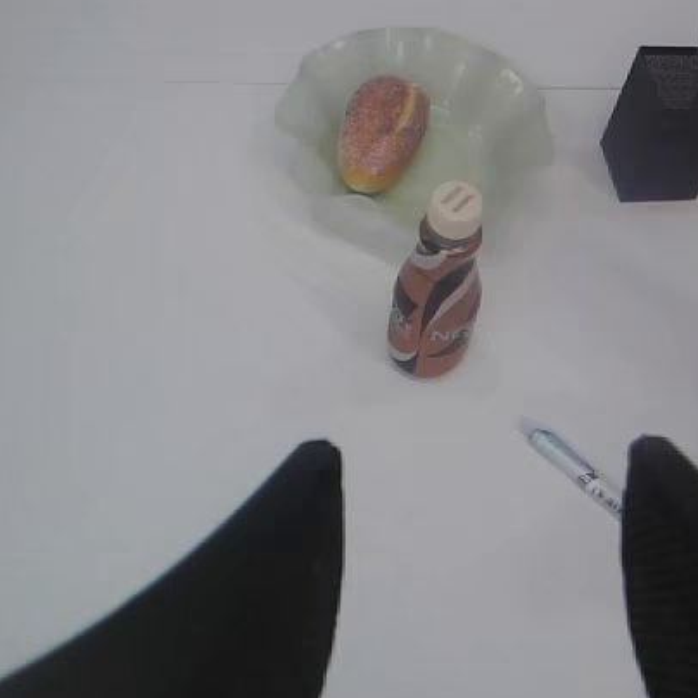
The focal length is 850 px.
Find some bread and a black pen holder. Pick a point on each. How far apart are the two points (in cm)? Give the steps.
Bread: at (386, 121), depth ≈ 65.4 cm
Black pen holder: at (678, 114), depth ≈ 64.1 cm
Difference across the image ≈ 22.1 cm
Depth difference = 65.4 - 64.1 = 1.3 cm
Distance = √(difference across the image² + depth difference²) = √(22.1² + 1.3²) = 22.1 cm
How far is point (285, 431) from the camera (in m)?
0.560
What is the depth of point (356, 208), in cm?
65.3
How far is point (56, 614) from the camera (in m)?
0.479
